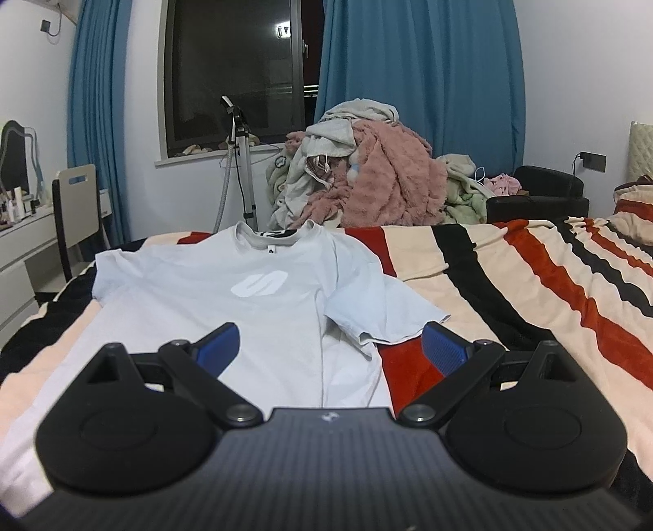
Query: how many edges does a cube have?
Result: A cube has 12 edges.
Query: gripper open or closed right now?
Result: It's open, with a wide gap between the two blue-padded fingers.
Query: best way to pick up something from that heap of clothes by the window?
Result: Pinch one loose fold near the top and lift slowly so the rest of the heap doesn't come along or topple.
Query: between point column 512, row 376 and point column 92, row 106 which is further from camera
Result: point column 92, row 106
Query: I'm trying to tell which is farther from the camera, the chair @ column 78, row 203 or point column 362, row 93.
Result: point column 362, row 93
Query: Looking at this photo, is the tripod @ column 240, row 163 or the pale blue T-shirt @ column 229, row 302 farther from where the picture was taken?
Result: tripod
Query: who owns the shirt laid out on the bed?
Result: Can't tell who owns it from a photo.
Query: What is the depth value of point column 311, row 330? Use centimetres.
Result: 36.8
